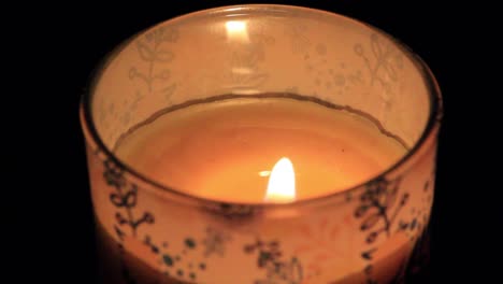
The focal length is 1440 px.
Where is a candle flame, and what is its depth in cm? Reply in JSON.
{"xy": [282, 182], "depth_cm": 34.2}
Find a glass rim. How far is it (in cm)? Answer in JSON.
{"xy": [305, 201], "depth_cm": 29.0}
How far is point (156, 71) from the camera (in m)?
0.366
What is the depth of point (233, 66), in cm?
37.8
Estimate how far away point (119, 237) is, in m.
0.312
